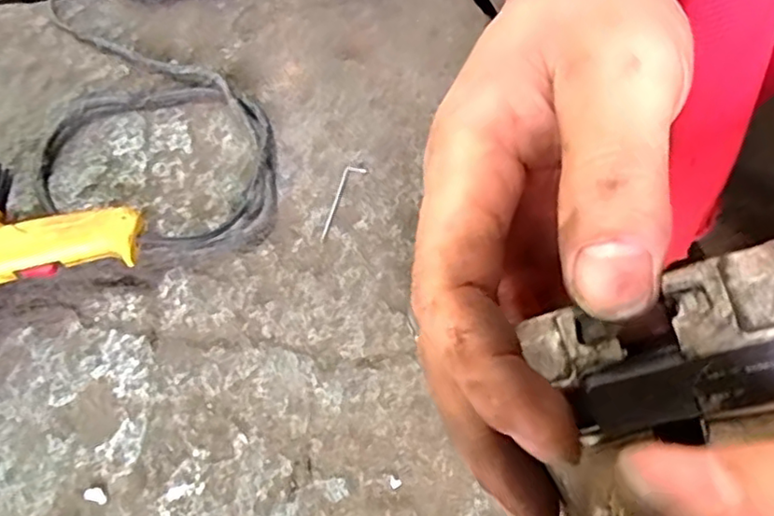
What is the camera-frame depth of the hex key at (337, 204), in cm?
56.9
